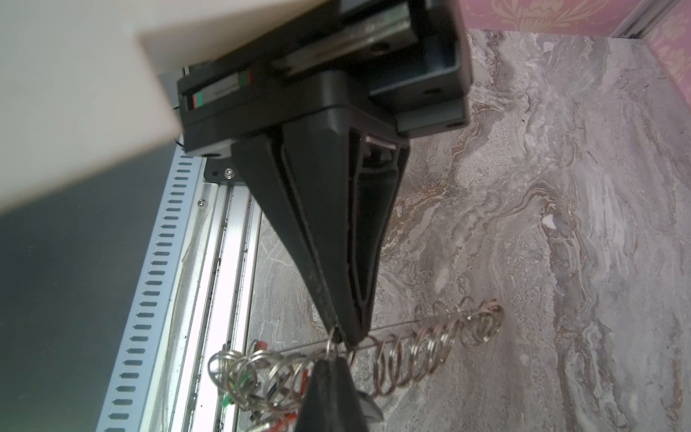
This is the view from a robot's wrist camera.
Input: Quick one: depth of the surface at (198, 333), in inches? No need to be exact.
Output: Relative to the camera, the surface at (198, 333) sits at a depth of 13 inches.
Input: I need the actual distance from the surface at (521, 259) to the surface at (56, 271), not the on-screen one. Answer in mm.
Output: distance from the surface at (521, 259) to the surface at (56, 271) is roughly 558 millimetres
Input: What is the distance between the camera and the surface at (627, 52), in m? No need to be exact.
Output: The z-distance from the camera to the surface at (627, 52) is 0.59 metres.
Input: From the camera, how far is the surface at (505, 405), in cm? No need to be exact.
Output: Relative to the camera, the surface at (505, 405) sits at a depth of 33 centimetres.
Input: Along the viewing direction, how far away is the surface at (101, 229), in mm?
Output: The z-distance from the camera to the surface at (101, 229) is 348 millimetres.
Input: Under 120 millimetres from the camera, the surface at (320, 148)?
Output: Yes.
